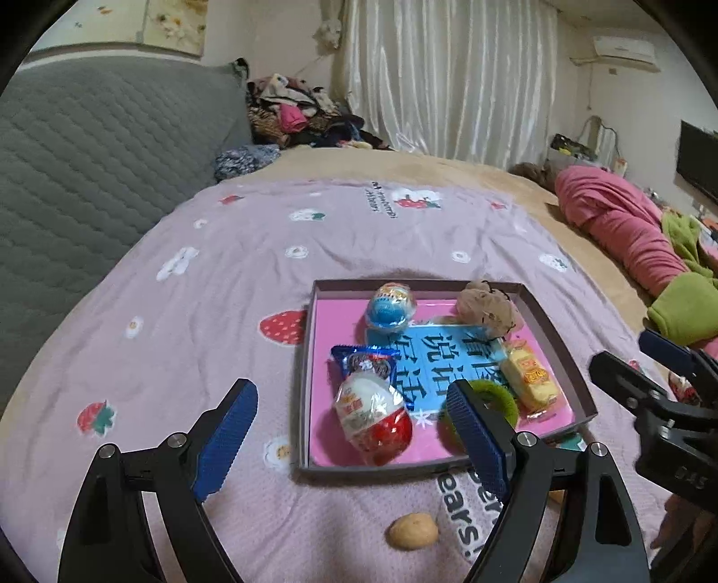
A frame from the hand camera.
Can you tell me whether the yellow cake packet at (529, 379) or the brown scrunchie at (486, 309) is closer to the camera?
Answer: yellow cake packet
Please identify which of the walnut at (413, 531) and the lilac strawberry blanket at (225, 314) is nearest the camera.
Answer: walnut
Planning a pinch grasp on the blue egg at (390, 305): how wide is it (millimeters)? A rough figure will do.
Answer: 50
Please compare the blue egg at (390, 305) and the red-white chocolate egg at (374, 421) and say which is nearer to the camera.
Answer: red-white chocolate egg
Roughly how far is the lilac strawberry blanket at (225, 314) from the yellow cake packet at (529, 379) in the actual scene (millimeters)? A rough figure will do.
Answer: 360
